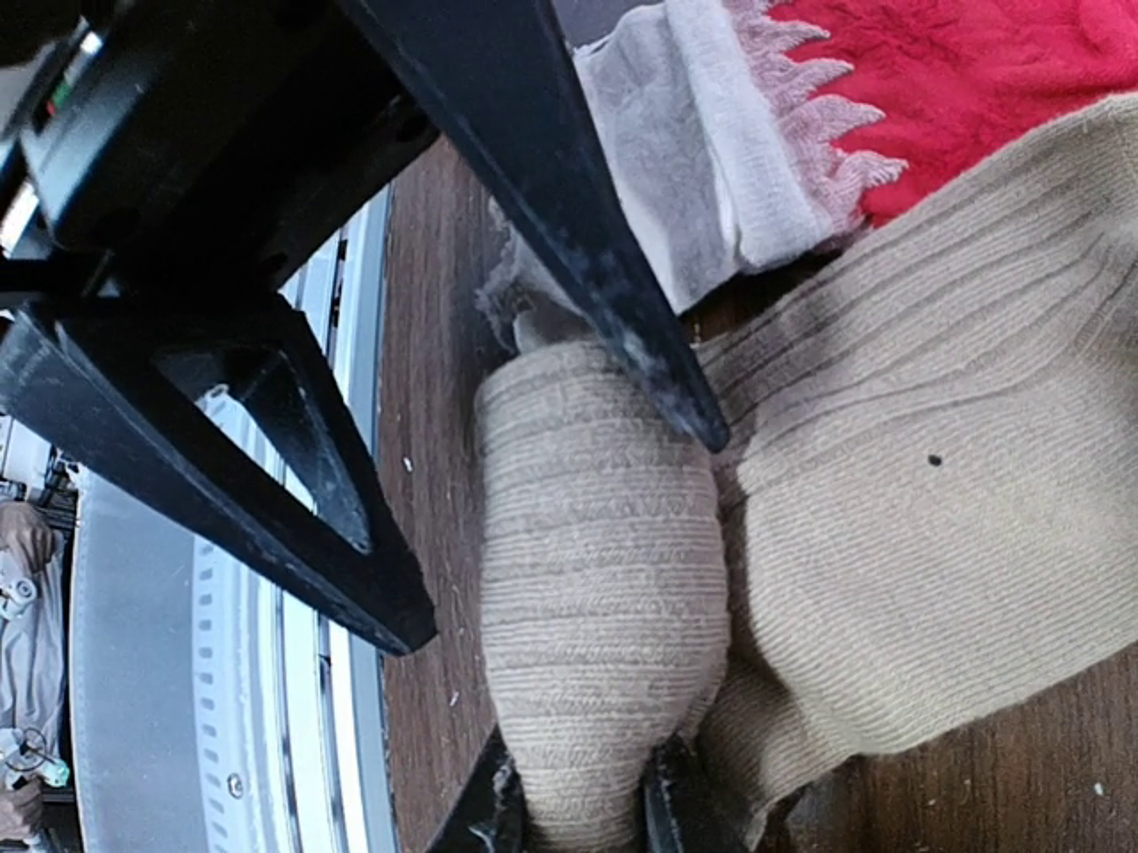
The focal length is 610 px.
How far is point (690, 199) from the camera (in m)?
0.102
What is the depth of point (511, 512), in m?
0.082
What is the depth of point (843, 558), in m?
0.070
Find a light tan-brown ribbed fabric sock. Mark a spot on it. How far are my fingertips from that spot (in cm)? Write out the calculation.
Where the fingertips would meet: pixel (586, 746), depth ≈ 9.2 cm
Light tan-brown ribbed fabric sock: pixel (601, 560), depth ≈ 7.3 cm
Forward = object depth − fingertip depth = 7.3 − 9.2 = -1.9 cm
Right of the fingertips ≈ 0.1 cm
Down from the fingertips ≈ -3.8 cm
Distance = √(forward² + right² + down²) = √((-1.9)² + 0.1² + (-3.8)²) = 4.2 cm
